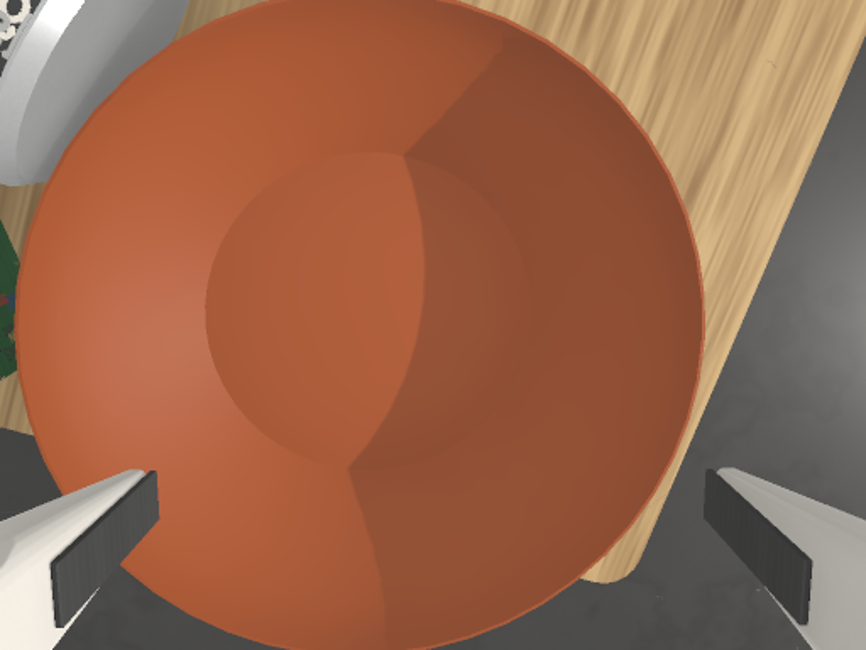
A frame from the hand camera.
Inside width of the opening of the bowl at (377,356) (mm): 191
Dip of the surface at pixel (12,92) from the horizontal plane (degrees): 48
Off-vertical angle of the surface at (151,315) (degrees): 48
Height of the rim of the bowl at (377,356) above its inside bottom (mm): 48
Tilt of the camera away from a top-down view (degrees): 15
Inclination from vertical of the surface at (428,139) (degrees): 50
